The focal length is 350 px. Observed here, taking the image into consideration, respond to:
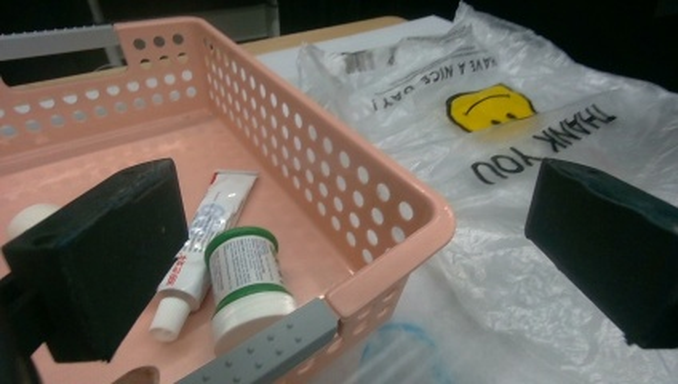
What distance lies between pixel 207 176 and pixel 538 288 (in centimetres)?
24.0

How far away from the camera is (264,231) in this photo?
0.607 feet

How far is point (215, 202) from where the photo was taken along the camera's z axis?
0.227 m

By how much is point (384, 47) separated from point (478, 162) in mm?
184

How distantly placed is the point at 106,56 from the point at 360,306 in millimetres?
1765

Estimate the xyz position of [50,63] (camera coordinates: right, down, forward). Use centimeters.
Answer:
(-116.1, -51.9, 138.3)

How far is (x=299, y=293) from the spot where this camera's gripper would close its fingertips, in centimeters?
11.2

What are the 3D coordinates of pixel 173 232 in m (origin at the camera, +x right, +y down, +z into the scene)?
(-0.039, 0.009, 0.081)

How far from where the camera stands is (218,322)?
0.485ft

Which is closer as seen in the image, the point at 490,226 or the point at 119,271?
the point at 119,271

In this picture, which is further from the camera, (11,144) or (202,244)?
(11,144)

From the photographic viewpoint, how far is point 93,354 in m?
0.058

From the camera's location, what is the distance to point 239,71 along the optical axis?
9.92 inches

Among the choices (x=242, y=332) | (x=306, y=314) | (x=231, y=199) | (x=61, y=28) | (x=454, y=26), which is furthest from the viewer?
(x=61, y=28)

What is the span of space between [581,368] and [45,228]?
0.226 m

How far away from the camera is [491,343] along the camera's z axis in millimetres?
184

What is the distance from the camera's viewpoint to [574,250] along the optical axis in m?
0.071

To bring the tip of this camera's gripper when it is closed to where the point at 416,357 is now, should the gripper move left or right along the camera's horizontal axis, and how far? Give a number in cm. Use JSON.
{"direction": "right", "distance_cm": 3.5}

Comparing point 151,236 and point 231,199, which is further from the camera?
point 231,199

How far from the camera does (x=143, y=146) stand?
288 mm

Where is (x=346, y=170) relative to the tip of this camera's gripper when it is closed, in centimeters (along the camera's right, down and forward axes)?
(-0.1, -0.7, 7.5)

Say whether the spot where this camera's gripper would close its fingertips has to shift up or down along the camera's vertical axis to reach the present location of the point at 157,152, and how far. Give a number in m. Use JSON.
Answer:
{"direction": "up", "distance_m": 0.028}

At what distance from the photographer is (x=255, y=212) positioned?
240mm

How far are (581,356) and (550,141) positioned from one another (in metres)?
0.221

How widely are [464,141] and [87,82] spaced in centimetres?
32.0

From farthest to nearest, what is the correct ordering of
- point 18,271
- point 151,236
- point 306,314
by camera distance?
point 306,314
point 151,236
point 18,271

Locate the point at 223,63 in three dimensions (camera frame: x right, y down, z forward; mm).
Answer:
(-92, -102, 273)
